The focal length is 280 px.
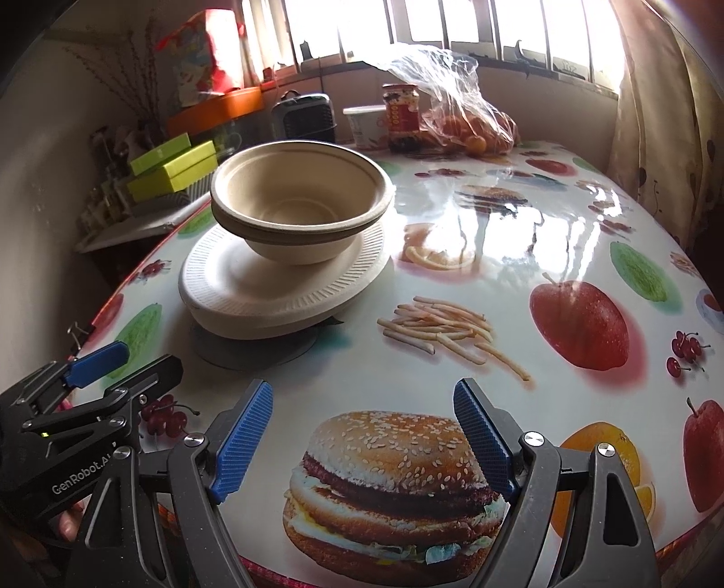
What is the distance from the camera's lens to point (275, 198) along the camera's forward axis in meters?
0.221

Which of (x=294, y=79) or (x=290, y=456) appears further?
(x=294, y=79)

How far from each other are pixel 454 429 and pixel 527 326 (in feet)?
0.269

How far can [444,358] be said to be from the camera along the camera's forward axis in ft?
0.479

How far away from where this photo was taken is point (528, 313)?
158mm

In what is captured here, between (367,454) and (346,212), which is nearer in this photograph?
(367,454)

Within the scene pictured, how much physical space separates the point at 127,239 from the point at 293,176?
57.1 centimetres

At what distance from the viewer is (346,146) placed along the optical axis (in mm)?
554

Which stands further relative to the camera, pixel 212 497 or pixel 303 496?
pixel 303 496

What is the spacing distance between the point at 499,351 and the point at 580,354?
0.183ft

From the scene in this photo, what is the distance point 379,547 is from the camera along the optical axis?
0.269ft

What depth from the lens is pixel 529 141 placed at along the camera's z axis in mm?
503

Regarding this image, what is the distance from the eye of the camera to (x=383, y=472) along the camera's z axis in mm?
107

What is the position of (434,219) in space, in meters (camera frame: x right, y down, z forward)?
(0.071, -0.086, 0.254)

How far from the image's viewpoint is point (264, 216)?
214mm

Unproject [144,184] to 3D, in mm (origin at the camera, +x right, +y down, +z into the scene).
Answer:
(-537, -305, 483)

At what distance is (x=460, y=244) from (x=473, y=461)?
17.2cm
